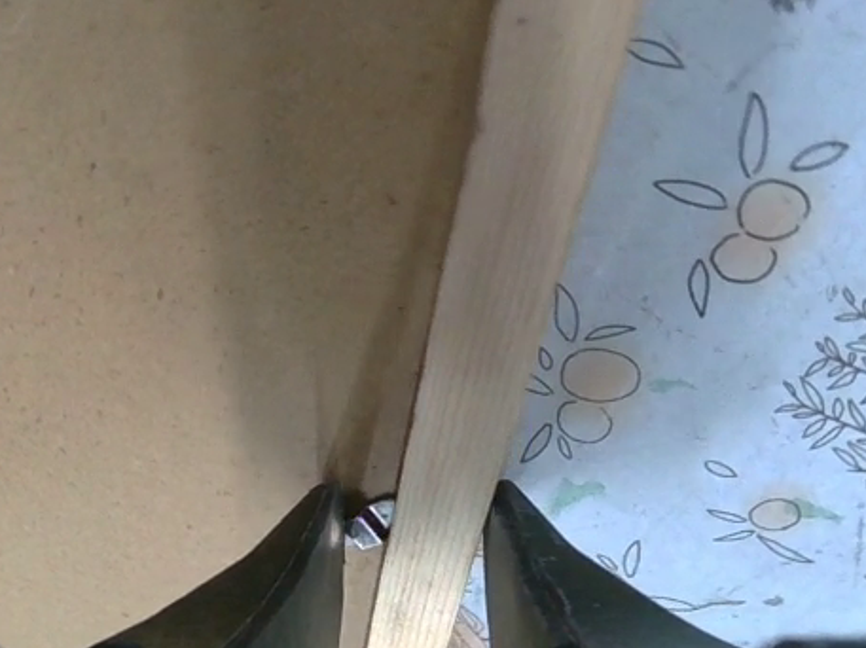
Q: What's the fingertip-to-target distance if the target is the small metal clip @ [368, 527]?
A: 1.1 centimeters
